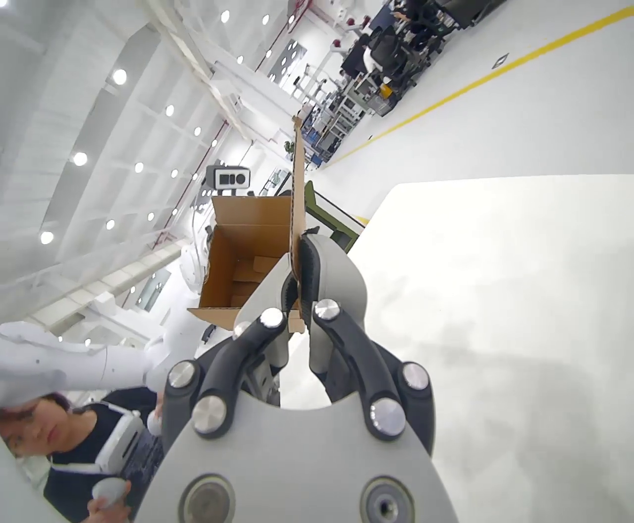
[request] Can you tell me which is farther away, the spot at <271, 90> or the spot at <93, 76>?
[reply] The spot at <271, 90>
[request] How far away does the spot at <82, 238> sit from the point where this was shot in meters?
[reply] Approx. 3.64 m
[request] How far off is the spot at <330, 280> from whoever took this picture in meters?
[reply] Approx. 0.10 m
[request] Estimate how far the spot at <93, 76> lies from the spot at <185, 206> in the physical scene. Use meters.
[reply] Approx. 2.83 m
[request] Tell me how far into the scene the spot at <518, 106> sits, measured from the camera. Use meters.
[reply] Approx. 1.06 m
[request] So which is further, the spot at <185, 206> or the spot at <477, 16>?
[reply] The spot at <185, 206>
